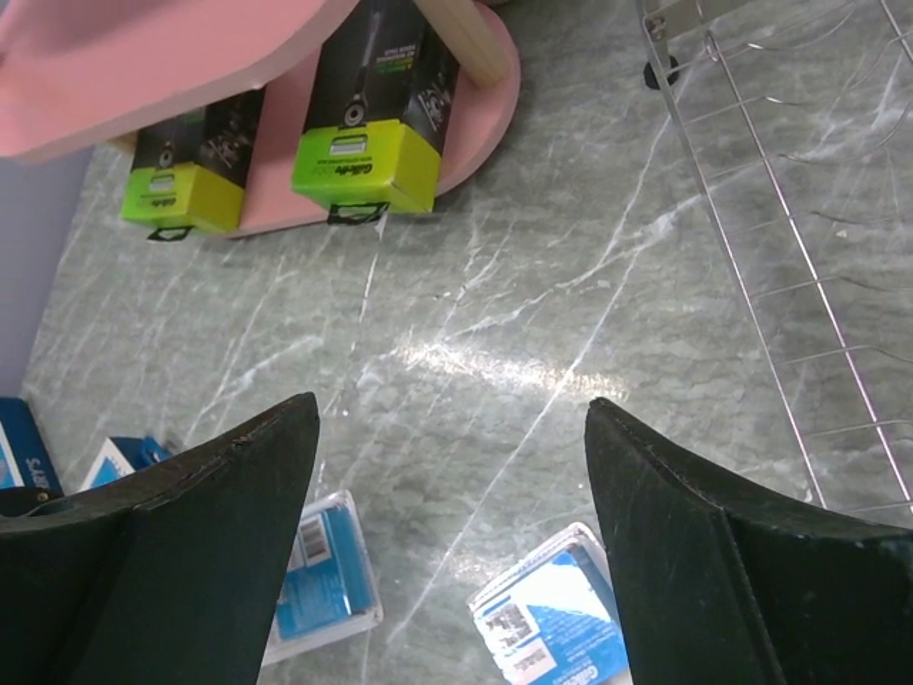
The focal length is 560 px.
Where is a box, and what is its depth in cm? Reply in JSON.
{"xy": [378, 113], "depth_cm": 39.8}
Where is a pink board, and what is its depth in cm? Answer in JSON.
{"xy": [482, 110], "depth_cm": 42.3}
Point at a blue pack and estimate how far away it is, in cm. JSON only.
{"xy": [547, 617], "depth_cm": 33.8}
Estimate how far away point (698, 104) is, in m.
0.380
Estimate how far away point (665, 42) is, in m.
0.351
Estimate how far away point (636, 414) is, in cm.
35.9
